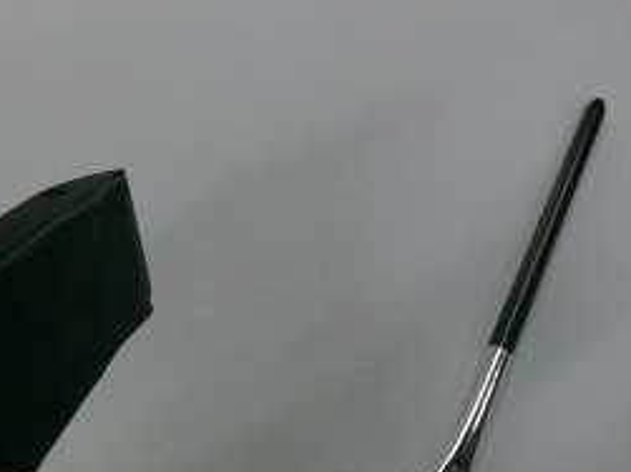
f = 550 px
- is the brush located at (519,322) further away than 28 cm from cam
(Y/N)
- N
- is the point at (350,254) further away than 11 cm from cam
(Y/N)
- Y
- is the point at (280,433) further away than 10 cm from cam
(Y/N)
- Y
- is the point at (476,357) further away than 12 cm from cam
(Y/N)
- Y
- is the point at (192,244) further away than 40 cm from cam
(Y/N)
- N
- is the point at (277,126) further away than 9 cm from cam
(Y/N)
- Y
